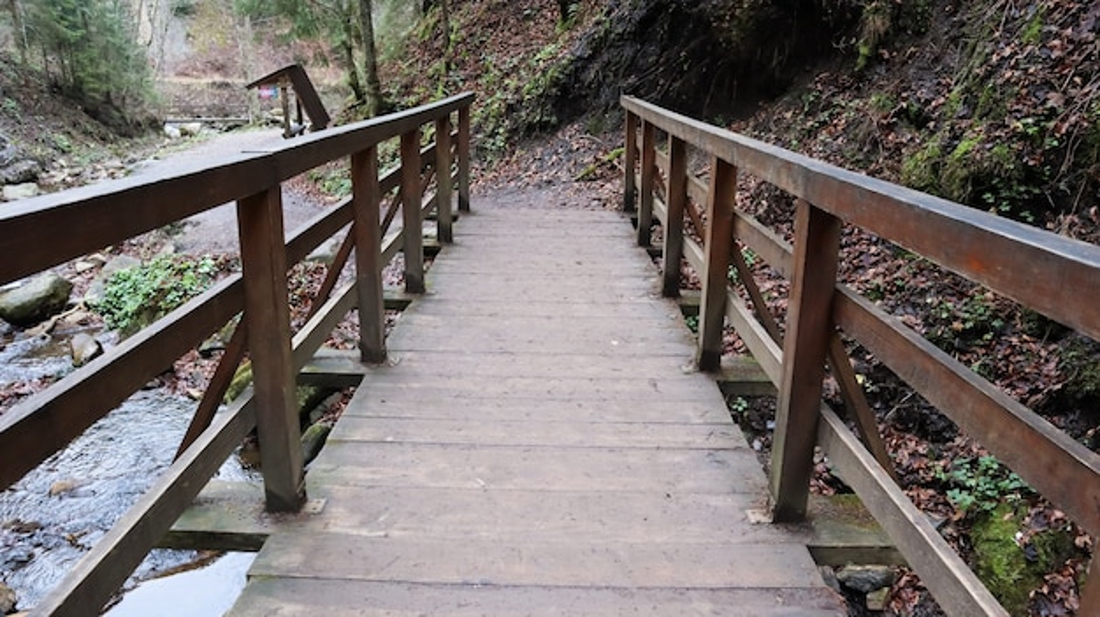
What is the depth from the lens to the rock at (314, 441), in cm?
466.8
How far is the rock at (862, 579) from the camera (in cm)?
418.0
